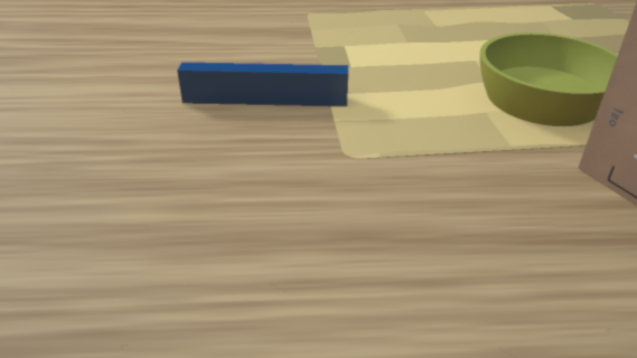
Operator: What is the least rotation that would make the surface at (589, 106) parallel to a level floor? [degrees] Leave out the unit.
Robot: 72
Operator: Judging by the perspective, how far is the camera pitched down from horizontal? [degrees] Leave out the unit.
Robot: 37
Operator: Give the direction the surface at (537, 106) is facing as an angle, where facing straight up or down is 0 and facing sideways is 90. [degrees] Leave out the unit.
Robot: 71
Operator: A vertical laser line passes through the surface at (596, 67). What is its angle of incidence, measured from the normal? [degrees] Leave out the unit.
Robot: 72
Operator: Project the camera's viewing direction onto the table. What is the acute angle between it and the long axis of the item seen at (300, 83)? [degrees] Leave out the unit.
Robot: 88
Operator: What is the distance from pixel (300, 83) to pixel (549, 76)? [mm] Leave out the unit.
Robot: 179
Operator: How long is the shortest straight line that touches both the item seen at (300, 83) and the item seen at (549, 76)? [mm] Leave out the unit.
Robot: 88
